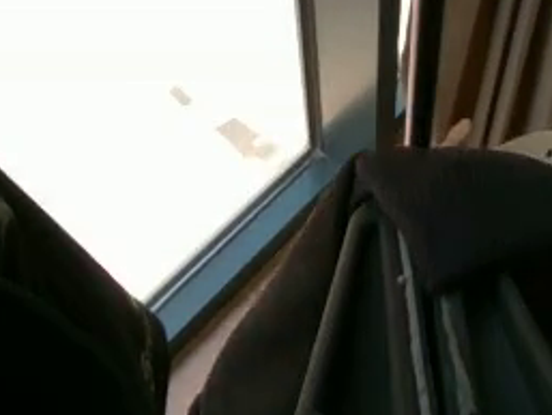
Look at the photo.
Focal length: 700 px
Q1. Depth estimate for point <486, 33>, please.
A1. About 128.6 centimeters

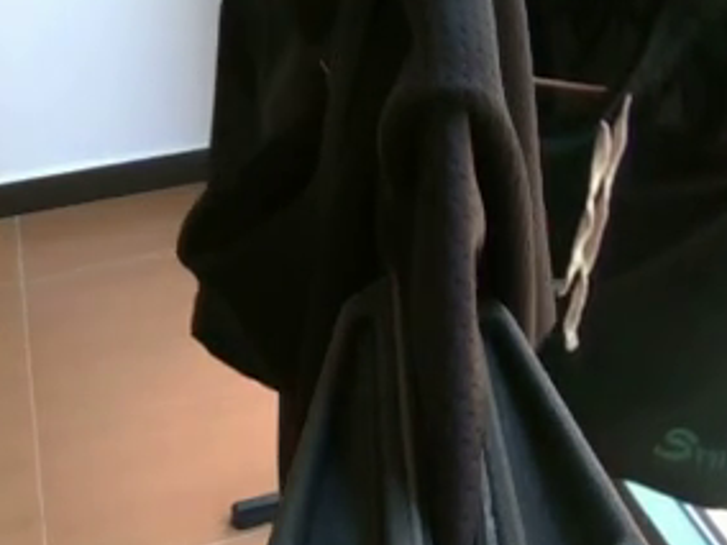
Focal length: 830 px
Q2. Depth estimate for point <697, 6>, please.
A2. About 46.7 centimeters

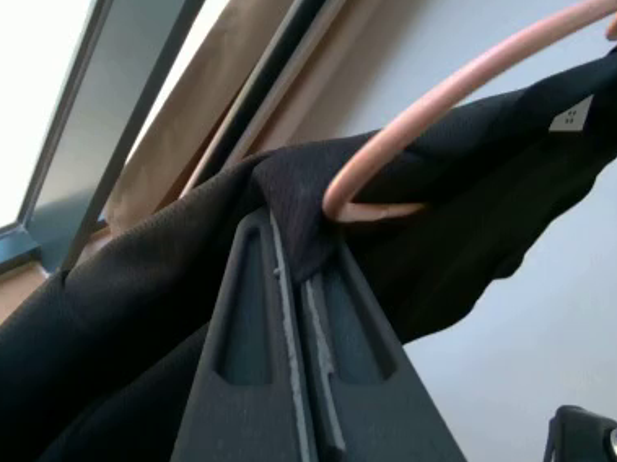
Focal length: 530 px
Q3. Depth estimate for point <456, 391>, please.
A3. About 143.6 centimeters

